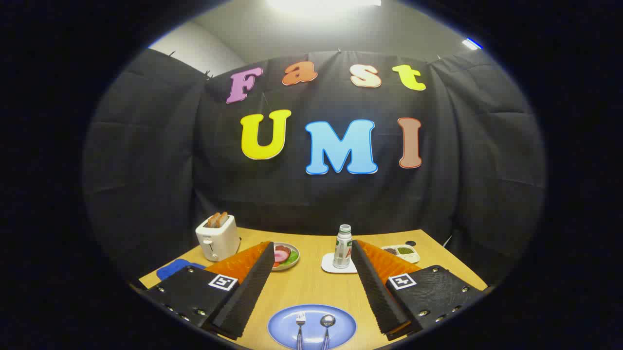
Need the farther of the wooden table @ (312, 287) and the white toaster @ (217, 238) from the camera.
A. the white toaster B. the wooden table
A

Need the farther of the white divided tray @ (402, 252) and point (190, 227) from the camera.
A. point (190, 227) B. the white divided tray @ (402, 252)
A

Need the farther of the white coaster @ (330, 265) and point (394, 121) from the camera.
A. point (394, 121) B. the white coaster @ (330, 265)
A

